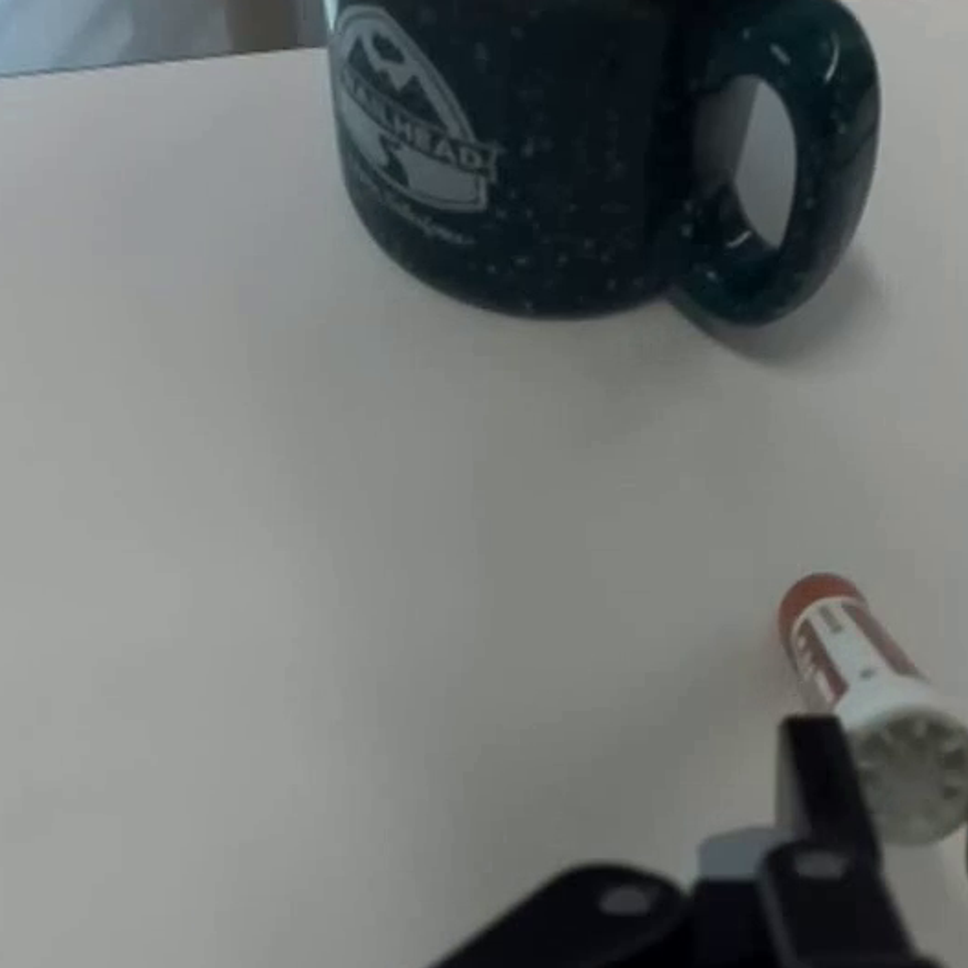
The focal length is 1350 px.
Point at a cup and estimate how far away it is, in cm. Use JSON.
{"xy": [540, 107], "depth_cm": 25.1}
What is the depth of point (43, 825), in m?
0.240
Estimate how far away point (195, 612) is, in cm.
26.4
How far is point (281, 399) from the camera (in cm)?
29.1
